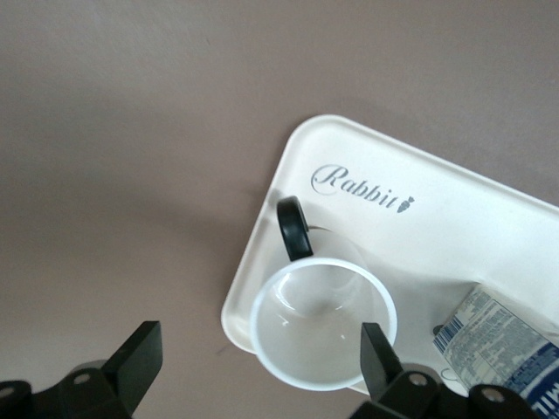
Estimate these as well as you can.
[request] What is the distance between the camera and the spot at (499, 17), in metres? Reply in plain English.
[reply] The camera is separated from the spot at (499, 17) by 0.255 m.
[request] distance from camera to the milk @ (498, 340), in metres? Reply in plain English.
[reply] Seen from the camera, the milk @ (498, 340) lies at a depth of 0.245 m.
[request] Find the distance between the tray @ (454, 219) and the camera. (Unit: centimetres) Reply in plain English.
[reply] The estimated depth of the tray @ (454, 219) from the camera is 28.8 cm.
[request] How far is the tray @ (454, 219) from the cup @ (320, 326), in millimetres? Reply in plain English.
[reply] The estimated distance from the cup @ (320, 326) to the tray @ (454, 219) is 147 mm.
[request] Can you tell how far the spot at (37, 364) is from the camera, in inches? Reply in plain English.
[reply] The depth of the spot at (37, 364) is 13.0 in.
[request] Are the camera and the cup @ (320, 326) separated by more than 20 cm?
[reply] yes
